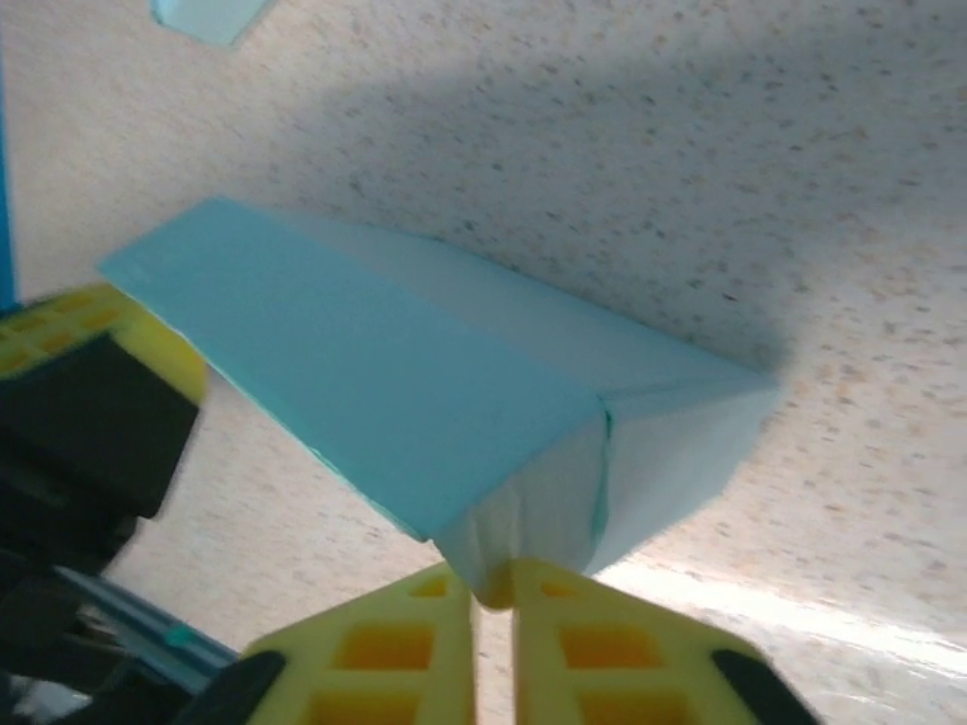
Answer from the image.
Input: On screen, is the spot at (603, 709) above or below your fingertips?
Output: below
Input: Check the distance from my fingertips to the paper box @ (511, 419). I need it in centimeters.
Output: roughly 2.7 cm
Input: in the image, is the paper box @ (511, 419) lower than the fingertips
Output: no
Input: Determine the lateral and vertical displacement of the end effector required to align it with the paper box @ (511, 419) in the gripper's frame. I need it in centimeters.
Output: right by 0.3 cm, up by 2.4 cm
